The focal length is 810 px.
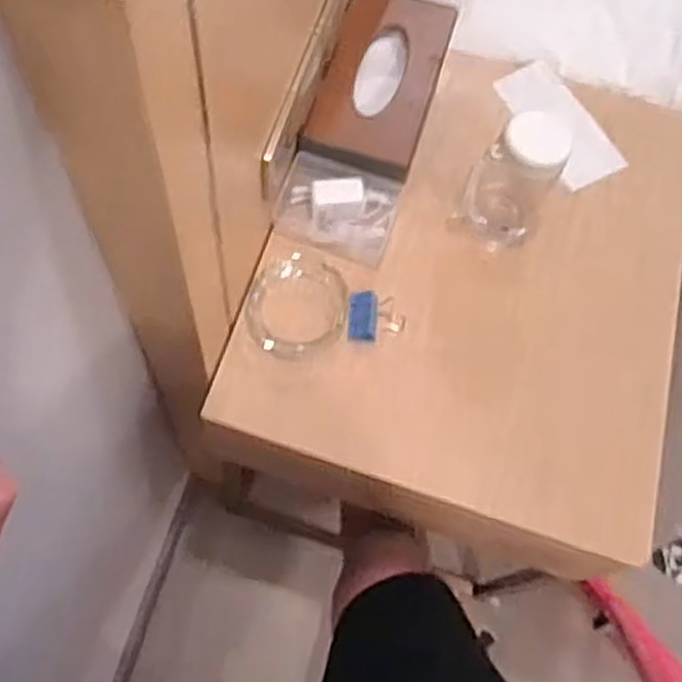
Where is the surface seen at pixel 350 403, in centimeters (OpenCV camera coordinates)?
(0.6, 5.8, 83.5)

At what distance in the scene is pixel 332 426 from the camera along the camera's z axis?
82.9 cm

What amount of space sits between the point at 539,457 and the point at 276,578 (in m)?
0.648

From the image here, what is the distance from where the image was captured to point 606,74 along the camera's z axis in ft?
3.369

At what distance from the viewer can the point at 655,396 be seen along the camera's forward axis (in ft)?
2.808

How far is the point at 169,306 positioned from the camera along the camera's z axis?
0.631 metres

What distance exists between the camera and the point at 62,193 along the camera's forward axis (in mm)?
478

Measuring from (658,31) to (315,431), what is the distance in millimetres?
700

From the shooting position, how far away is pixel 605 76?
3.362 feet

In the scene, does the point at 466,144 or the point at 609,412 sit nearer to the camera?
the point at 609,412

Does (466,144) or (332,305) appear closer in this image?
(332,305)

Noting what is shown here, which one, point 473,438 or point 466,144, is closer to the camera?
point 473,438

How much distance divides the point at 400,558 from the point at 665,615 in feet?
2.534

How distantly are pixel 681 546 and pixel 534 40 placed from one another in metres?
0.916

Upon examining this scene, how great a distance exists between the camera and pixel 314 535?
1.342 metres

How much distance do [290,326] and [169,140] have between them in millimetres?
415

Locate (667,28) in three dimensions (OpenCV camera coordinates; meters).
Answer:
(0.426, -0.415, 1.049)

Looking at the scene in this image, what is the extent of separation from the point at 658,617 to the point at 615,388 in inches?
28.89

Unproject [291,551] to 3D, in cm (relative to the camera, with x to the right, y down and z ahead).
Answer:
(-8.5, 32.4, 134.6)

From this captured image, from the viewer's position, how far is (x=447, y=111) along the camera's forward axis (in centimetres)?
96.8

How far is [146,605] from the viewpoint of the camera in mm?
1327
